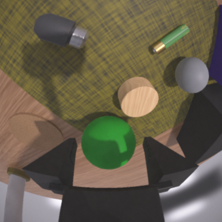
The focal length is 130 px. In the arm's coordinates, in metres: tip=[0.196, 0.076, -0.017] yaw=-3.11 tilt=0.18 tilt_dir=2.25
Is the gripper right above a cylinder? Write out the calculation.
Cylinder: at (137, 97)
Spot straight below the gripper: (106, 115)
Gap right in the picture ≈ 0.031 m
Gap up in the picture ≈ 0.035 m
Picture right, in the arm's axes = (cos(yaw), sin(yaw)) = (cos(-3.11), sin(-3.11)) = (-1.000, -0.032)
Picture up, in the arm's axes = (-sin(yaw), cos(yaw)) = (0.032, -1.000)
Move = gap right * picture right + gap up * picture up = 0.031 * (-1.000, -0.032) + 0.035 * (0.032, -1.000) = (-0.030, -0.036) m
New position = tip + move = (0.196, 0.076) + (-0.030, -0.036) = (0.166, 0.040) m
Length of the move = sqrt((-0.030)^2 + (-0.036)^2) = 0.047 m
Lined up (within 0.02 m)? 0.047 >= 0.02, so no
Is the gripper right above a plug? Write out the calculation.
Plug: at (60, 31)
Spot straight below the gripper: (106, 115)
Gap right in the picture ≈ -0.032 m
Gap up in the picture ≈ 0.102 m
Picture right, in the arm's axes = (cos(yaw), sin(yaw)) = (cos(-3.11), sin(-3.11)) = (-1.000, -0.032)
Picture up, in the arm's axes = (-sin(yaw), cos(yaw)) = (0.032, -1.000)
Move = gap right * picture right + gap up * picture up = -0.032 * (-1.000, -0.032) + 0.102 * (0.032, -1.000) = (0.035, -0.101) m
New position = tip + move = (0.196, 0.076) + (0.035, -0.101) = (0.231, -0.025) m
Length of the move = sqrt(0.035^2 + (-0.101)^2) = 0.107 m
Lined up (within 0.02 m)? 0.107 >= 0.02, so no
